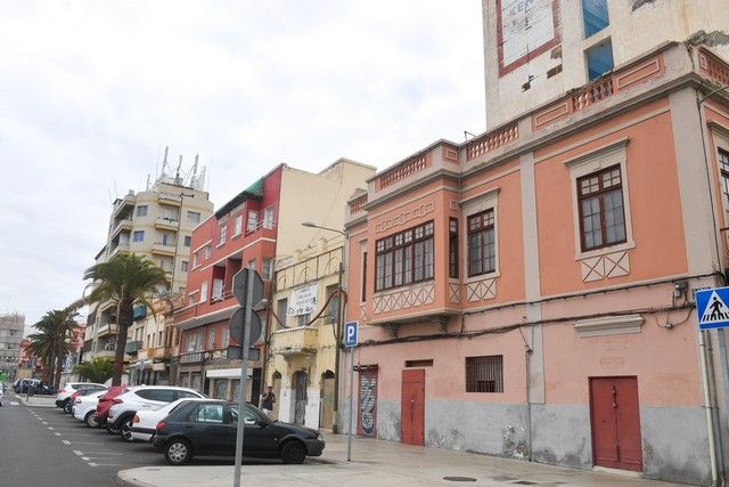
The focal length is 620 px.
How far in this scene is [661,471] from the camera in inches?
473

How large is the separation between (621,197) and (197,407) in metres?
10.5

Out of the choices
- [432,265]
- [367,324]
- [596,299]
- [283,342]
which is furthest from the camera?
[283,342]

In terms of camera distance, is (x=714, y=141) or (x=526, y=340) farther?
(x=526, y=340)

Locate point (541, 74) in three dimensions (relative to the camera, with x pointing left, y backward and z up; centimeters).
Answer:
(-785, -2739, 747)

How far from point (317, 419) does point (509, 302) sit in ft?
37.9

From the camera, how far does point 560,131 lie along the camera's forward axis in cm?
1546

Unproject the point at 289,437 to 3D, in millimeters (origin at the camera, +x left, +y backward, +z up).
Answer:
(1652, -13688, -4289)

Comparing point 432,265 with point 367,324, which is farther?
point 367,324

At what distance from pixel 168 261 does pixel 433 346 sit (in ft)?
190

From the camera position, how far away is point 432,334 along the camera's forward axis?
1869 centimetres

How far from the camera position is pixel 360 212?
78.3ft

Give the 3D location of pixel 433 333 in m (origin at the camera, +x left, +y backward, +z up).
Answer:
(-2.08, -18.69, -2.72)

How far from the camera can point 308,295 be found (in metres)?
27.3

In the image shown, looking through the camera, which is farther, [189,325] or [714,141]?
[189,325]

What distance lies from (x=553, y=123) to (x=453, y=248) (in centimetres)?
456

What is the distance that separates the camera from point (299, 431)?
45.6 feet

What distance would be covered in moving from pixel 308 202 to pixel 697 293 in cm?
2615

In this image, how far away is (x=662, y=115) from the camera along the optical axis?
524 inches

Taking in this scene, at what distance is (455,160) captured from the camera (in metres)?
18.9

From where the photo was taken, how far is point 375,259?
68.3 ft

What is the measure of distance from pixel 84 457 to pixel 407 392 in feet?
31.1

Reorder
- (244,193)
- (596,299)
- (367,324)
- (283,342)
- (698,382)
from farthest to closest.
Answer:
(244,193) → (283,342) → (367,324) → (596,299) → (698,382)
